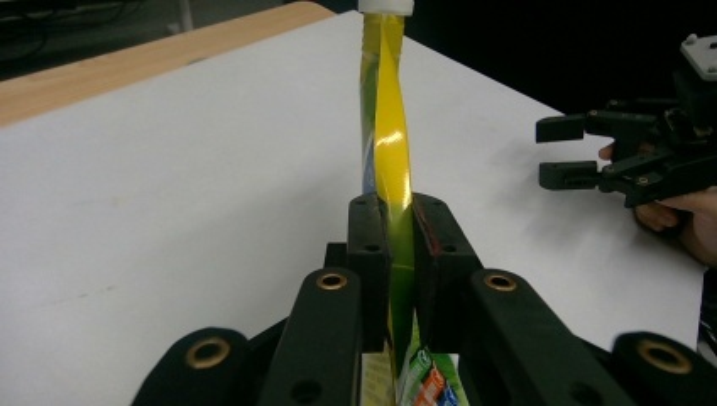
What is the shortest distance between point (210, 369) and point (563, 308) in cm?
27.3

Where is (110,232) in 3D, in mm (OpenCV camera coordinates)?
(-166, 20, 243)

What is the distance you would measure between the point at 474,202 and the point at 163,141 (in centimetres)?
26.8

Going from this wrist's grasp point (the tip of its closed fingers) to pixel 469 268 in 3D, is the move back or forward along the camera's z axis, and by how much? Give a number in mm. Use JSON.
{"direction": "back", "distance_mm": 35}

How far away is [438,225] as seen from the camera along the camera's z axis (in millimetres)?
89

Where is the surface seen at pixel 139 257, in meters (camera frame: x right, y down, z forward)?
(-0.141, 0.035, 0.235)

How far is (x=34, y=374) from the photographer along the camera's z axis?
18.5 centimetres

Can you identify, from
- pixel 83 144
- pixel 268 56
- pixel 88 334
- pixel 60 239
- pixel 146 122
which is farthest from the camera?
pixel 268 56

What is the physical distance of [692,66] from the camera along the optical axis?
0.844ft

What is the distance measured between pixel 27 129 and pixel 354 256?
1.123ft

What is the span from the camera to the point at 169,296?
222mm

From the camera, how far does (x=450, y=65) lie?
0.474m

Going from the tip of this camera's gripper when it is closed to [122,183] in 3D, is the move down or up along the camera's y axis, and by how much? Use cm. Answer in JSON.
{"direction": "up", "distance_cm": 2.2}

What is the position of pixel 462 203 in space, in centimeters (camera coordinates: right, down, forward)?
(8.8, 0.0, 31.3)

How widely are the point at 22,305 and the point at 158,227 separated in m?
0.080

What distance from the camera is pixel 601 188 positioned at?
0.277 meters

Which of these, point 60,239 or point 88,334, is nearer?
point 88,334

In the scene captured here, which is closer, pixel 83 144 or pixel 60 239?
pixel 60 239

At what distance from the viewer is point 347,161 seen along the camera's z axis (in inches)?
12.80

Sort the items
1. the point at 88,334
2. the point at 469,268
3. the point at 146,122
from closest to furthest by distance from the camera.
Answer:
the point at 469,268, the point at 88,334, the point at 146,122

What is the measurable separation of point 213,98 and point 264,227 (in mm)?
163

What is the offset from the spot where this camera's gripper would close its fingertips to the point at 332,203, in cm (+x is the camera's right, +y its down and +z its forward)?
(-3.0, -0.7, 17.7)

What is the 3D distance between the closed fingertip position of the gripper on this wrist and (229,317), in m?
0.151

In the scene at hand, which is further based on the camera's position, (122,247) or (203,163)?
(203,163)

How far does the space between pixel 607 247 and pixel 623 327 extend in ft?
0.242

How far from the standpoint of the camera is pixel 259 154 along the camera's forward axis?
31.3cm

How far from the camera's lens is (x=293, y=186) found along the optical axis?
296 millimetres
